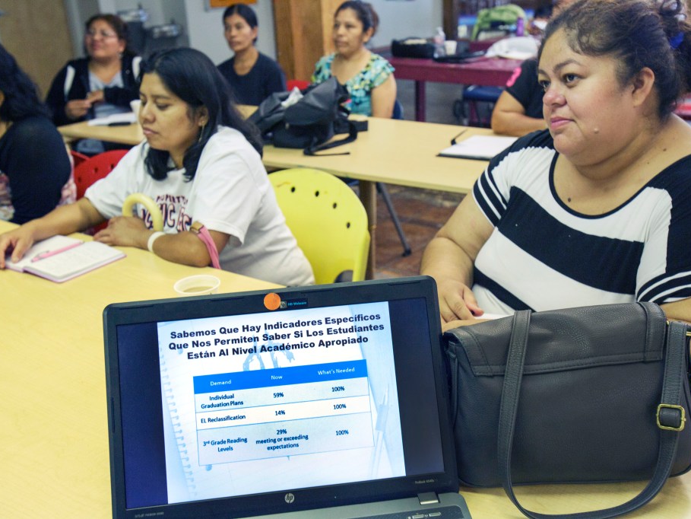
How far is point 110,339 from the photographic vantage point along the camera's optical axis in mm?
861

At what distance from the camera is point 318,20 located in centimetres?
578

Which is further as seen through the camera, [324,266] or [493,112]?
[493,112]

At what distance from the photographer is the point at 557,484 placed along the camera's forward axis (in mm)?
905

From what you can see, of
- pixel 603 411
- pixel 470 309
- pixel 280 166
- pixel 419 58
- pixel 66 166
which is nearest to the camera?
pixel 603 411

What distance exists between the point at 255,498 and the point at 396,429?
19 cm

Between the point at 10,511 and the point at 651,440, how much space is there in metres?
0.85

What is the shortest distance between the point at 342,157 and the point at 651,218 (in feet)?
5.72

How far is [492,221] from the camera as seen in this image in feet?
5.10

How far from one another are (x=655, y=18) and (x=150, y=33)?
5.86 meters

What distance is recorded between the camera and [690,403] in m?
0.85

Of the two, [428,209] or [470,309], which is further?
[428,209]

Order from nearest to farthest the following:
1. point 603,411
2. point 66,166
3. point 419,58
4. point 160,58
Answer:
point 603,411 < point 160,58 < point 66,166 < point 419,58

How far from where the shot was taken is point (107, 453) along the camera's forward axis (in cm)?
105

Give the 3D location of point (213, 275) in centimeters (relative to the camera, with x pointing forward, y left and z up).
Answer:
(165, 32, -4)

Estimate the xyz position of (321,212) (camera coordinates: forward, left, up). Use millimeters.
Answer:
(2031, 72, 139)

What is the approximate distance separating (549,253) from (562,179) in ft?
0.52

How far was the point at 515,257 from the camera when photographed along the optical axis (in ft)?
4.71

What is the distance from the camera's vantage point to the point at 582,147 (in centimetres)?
124

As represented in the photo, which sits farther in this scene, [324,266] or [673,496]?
[324,266]

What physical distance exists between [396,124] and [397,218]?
2.62 ft

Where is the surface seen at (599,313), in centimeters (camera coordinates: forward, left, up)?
(87, -33, -7)

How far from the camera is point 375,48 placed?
9.60 meters
